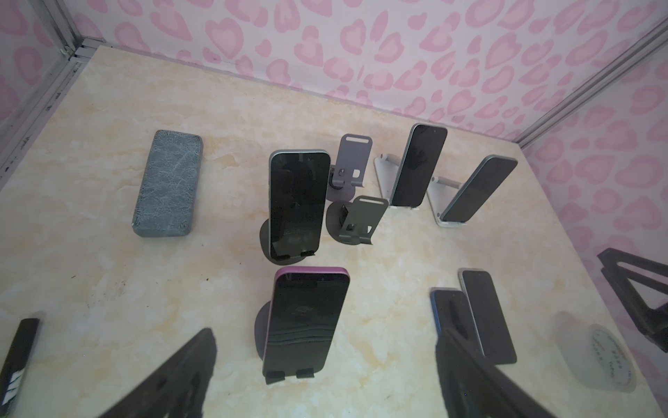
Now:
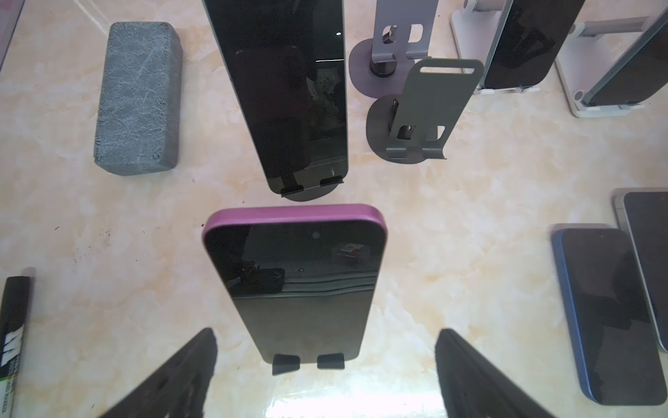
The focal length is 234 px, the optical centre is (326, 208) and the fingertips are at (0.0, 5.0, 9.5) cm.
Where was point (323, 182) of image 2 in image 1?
[302, 254]
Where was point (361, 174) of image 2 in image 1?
[322, 249]
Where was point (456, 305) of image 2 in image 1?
[380, 339]
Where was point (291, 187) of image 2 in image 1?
[283, 255]
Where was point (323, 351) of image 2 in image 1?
[300, 367]
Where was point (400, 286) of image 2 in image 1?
[346, 326]
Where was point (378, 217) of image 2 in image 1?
[348, 274]
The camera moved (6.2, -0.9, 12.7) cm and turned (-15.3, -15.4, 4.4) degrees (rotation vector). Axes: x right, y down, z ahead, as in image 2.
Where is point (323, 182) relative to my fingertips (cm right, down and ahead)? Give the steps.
Match in image 1: (302, 254)
Lens distortion: small
With the camera's turn undone = (302, 254) rotated by (15.3, 15.4, -4.4) degrees = (367, 190)
Disparity in x = 367 - 323 = 44 px
Pixels from centre = 367 - 326 = 41 px
Depth = (focal length * move right - pixels from centre * move ahead) / disparity = (234 * 6.2 - 41 * 12.7) / 44 = (1450.8 - 520.7) / 44 = 930.1 / 44 = 21.1 cm
Right of the camera = (x - centre x) * depth / focal length = (323 - 326) * 21.1 / 234 = -0.3 cm
Down from the camera = (y - centre y) * depth / focal length = (182 - 208) * 21.1 / 234 = -2.3 cm
From the fingertips = (right, down, depth) - fingertips = (-0.3, -2.3, 21.1) - (0.0, 5.0, 9.5) = (-0.3, -7.3, 11.6) cm
Is that point where the fingertips would close? no
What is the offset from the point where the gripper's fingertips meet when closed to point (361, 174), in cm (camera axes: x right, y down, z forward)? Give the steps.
Match in image 1: (322, 249)
Lens distortion: small
With the camera's turn undone = (322, 249) rotated by (15.3, 15.4, -4.4) degrees = (387, 184)
Disparity in x = 387 - 361 = 26 px
Pixels from centre = 387 - 326 = 61 px
Depth = (focal length * move right - pixels from centre * move ahead) / disparity = (234 * 6.2 - 61 * 12.7) / 26 = (1450.8 - 774.7) / 26 = 676.1 / 26 = 26.0 cm
Right of the camera: about 3.9 cm
Down from the camera: about -3.5 cm
From the fingertips = (right, down, depth) - fingertips = (3.9, -3.5, 26.0) - (0.0, 5.0, 9.5) = (3.9, -8.5, 16.5) cm
Is that point where the fingertips would close? no
